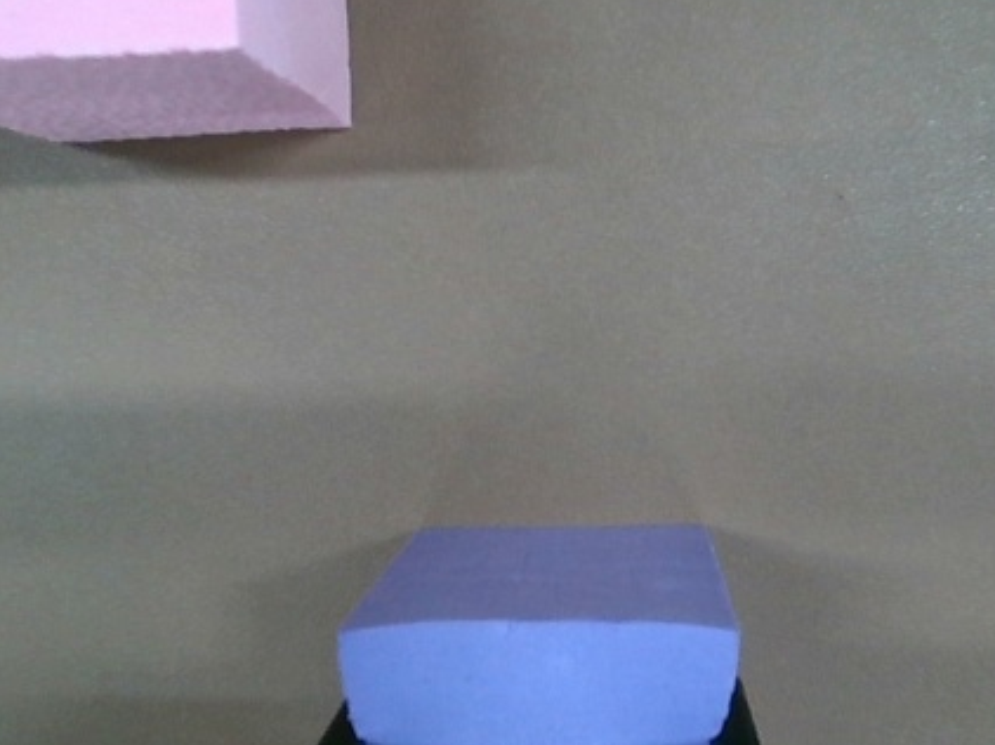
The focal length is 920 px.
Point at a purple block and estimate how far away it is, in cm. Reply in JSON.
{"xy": [498, 642], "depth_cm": 13.0}
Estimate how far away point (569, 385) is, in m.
0.187
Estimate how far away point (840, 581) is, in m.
0.191
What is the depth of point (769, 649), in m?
0.192
